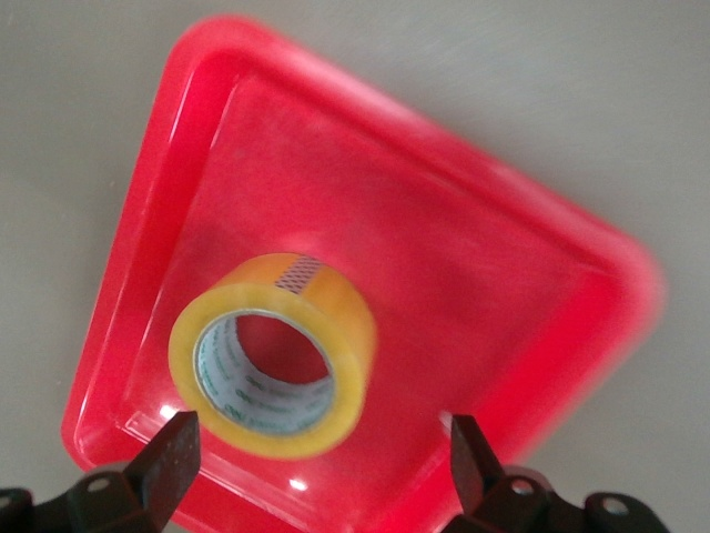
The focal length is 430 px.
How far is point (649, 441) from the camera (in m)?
0.265
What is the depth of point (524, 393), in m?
0.245
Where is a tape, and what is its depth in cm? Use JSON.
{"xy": [270, 416], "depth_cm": 26.3}
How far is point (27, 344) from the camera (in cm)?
32.8
